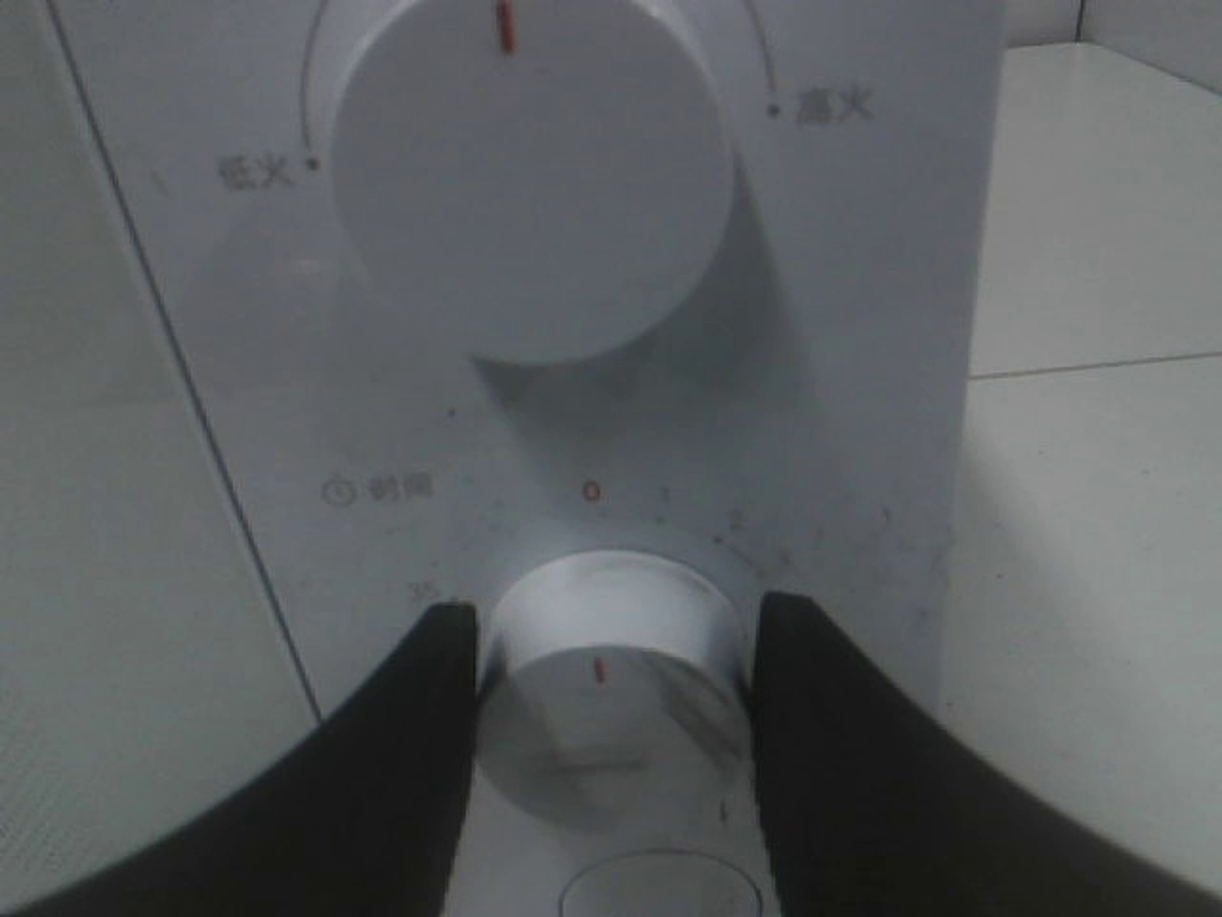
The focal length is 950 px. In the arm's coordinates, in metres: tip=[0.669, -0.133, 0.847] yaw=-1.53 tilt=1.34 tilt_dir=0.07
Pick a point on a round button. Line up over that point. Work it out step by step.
Round button: at (531, 180)
Going straight down, the gripper lands at: (612, 668)
Gap right in the image ≈ -0.002 m
Gap up in the image ≈ 0.003 m
Image right, in the arm's axes = (cos(yaw), sin(yaw)) = (cos(-1.53), sin(-1.53)) = (0.041, -0.999)
Image up, in the arm's axes = (-sin(yaw), cos(yaw)) = (0.999, 0.041)
Move = gap right * image right + gap up * image up = -0.002 * (0.041, -0.999) + 0.003 * (0.999, 0.041) = (0.003, 0.002) m
New position = tip + move = (0.669, -0.133) + (0.003, 0.002) = (0.672, -0.131) m
Length of the move = sqrt(0.003^2 + 0.002^2) = 0.004 m
Lined up before the move (within 0.02 m)? 0.004 < 0.02, so yes
